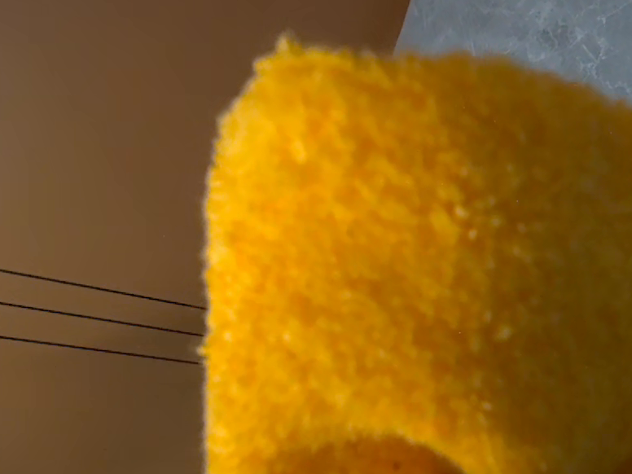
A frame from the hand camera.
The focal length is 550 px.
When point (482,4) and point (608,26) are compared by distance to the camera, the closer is point (608,26).
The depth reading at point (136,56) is 0.650 meters.
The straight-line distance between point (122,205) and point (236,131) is 0.654 meters.
